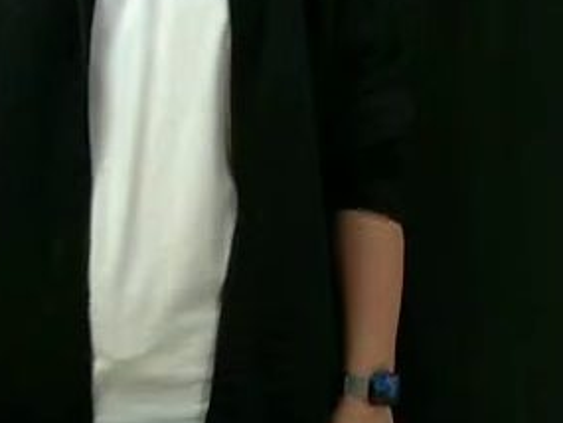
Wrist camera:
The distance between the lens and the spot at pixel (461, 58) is 0.789 metres.
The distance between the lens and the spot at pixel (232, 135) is 0.678 metres.
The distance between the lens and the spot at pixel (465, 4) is 0.783 metres.
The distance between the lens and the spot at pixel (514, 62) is 0.787 metres.
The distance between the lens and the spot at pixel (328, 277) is 0.719 metres.
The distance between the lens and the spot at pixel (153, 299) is 0.685 metres.
